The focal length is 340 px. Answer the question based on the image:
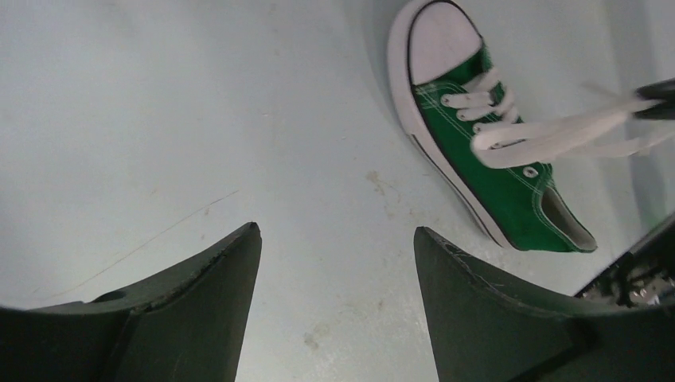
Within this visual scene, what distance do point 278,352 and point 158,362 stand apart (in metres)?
0.243

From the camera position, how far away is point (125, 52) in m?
0.219

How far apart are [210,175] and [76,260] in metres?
0.102

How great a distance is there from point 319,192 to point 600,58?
366mm

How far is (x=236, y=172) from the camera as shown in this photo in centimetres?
25.6

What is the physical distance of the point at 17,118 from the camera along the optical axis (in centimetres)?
20.4

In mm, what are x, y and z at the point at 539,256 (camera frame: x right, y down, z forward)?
(231, 75, 395)

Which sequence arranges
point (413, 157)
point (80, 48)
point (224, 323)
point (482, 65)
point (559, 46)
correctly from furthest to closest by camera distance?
point (559, 46), point (413, 157), point (482, 65), point (80, 48), point (224, 323)

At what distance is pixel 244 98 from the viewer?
250 millimetres

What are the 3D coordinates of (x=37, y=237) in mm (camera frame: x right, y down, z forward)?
(-192, 29, 215)

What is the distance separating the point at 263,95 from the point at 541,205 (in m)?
0.246

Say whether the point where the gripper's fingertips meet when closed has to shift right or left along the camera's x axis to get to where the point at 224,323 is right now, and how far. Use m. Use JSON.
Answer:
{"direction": "left", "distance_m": 0.033}

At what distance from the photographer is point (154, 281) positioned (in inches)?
3.41

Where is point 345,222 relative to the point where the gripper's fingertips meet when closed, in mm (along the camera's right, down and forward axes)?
(7, 9, 146)

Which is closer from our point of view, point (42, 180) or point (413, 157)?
point (42, 180)

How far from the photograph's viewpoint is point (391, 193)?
12.13 inches

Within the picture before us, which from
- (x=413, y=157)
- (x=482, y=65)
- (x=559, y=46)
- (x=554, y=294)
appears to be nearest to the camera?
(x=554, y=294)

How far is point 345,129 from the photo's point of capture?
28.3 centimetres

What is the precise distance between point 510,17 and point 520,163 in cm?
24.6

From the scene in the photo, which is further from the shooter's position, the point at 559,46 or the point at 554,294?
the point at 559,46

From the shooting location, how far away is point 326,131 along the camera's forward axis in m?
0.278

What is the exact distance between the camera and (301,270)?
28.6 cm

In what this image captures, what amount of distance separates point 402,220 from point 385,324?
0.101m

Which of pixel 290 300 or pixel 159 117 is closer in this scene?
pixel 159 117

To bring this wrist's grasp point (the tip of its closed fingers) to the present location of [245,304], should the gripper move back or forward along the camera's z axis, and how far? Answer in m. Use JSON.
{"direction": "back", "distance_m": 0.020}

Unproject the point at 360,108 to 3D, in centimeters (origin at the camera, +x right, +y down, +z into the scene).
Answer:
(1.7, -6.9, 28.5)

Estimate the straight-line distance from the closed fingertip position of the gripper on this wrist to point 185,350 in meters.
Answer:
0.080
